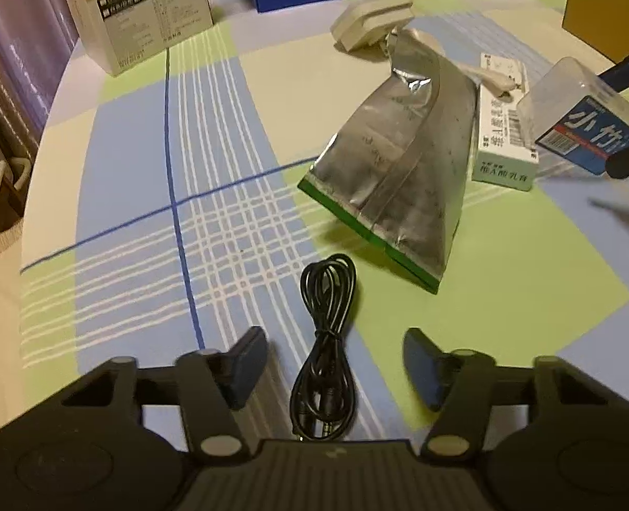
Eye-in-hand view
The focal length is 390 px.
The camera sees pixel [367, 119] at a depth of seventeen centimetres.
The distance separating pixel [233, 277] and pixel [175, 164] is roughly ten centimetres.
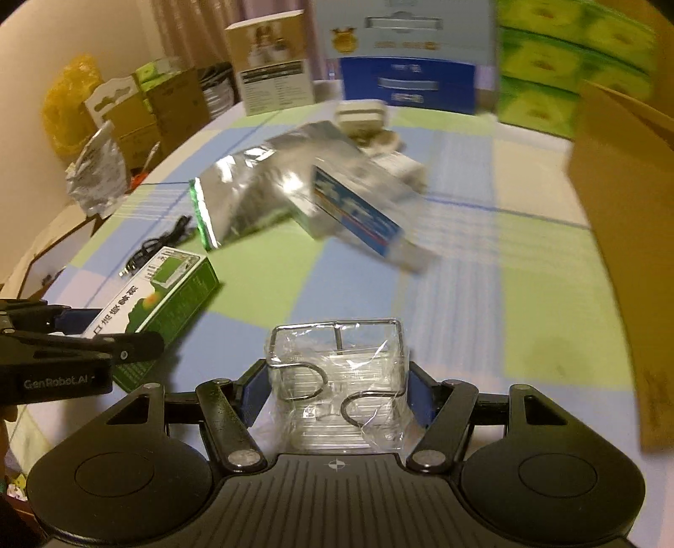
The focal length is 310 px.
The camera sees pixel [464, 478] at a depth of five centimetres.
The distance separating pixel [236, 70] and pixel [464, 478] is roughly fifty-nine centimetres.
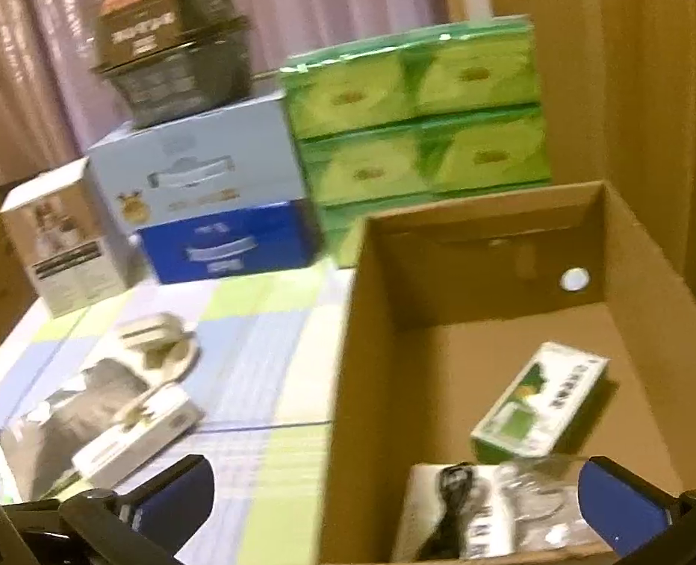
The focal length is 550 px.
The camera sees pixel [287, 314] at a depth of sixty centimetres.
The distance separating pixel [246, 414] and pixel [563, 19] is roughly sixty-two centimetres.
